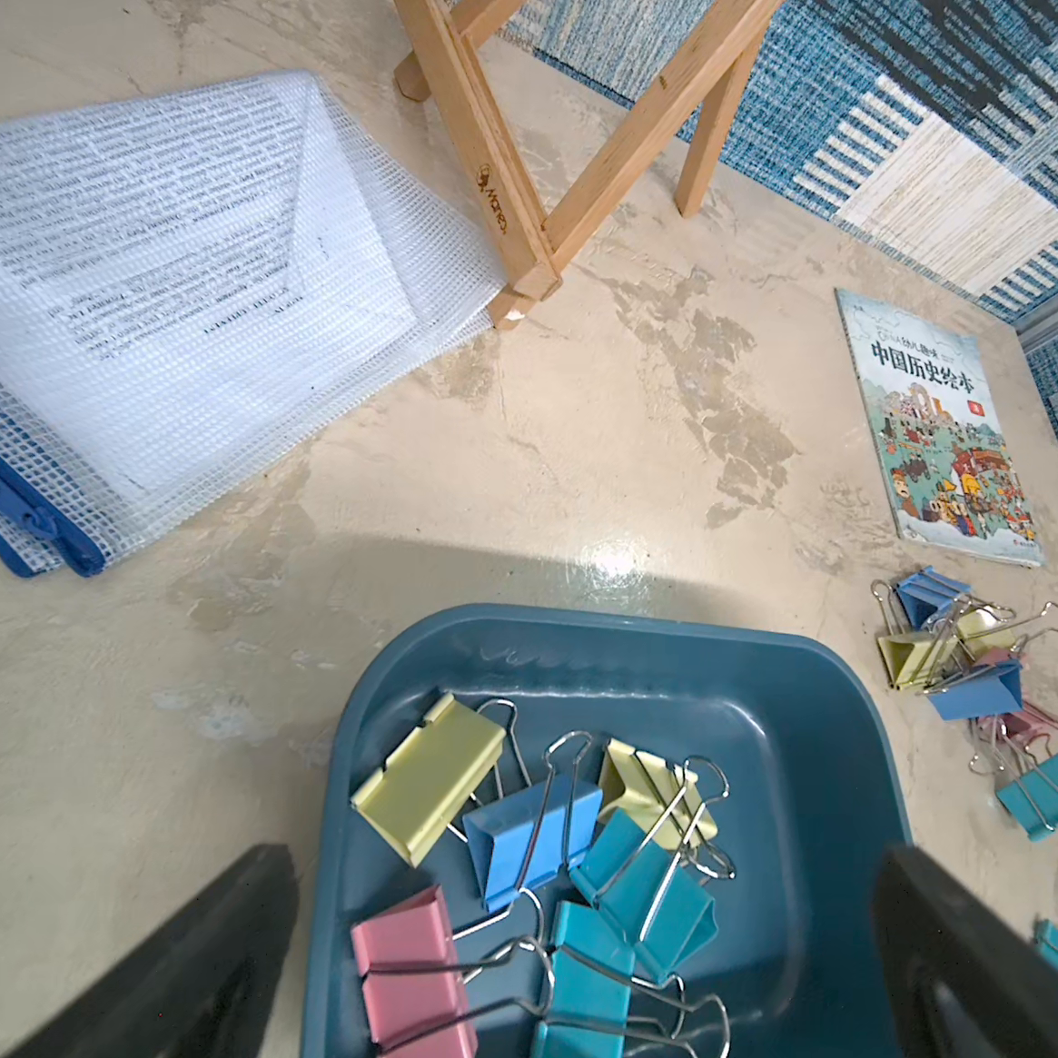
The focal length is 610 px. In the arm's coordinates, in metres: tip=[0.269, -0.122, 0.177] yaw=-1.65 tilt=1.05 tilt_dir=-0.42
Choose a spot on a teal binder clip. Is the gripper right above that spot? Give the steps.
Teal binder clip: pixel (635, 883)
Going straight down, the gripper lands at: (372, 874)
Gap right in the image ≈ 0.093 m
Gap up in the image ≈ -0.004 m
Image right, in the arm's axes = (cos(yaw), sin(yaw)) = (cos(-1.65), sin(-1.65)) = (-0.079, -0.997)
Image up, in the arm's axes = (-sin(yaw), cos(yaw)) = (0.997, -0.079)
Move = gap right × image right + gap up × image up = 0.093 × (-0.079, -0.997) + (-0.004) × (0.997, -0.079) = (-0.011, -0.092) m
New position = tip + move = (0.269, -0.122) + (-0.011, -0.092) = (0.258, -0.214) m
Length of the move = √((-0.011)² + (-0.092)²) = 0.093 m
Lined up (within 0.02 m)? 0.093 ≥ 0.02, so no
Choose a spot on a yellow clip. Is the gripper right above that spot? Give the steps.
Yellow clip: pixel (411, 796)
Going straight down, the gripper lands at: (372, 874)
Gap right in the image ≈ 0.006 m
Gap up in the image ≈ 0.023 m
Image right, in the arm's axes = (cos(yaw), sin(yaw)) = (cos(-1.65), sin(-1.65)) = (-0.079, -0.997)
Image up, in the arm's axes = (-sin(yaw), cos(yaw)) = (0.997, -0.079)
Move = gap right × image right + gap up × image up = 0.006 × (-0.079, -0.997) + 0.023 × (0.997, -0.079) = (0.022, -0.008) m
New position = tip + move = (0.269, -0.122) + (0.022, -0.008) = (0.291, -0.130) m
Length of the move = √(0.022² + (-0.008)²) = 0.023 m
Lined up (within 0.02 m)? 0.023 ≥ 0.02, so no
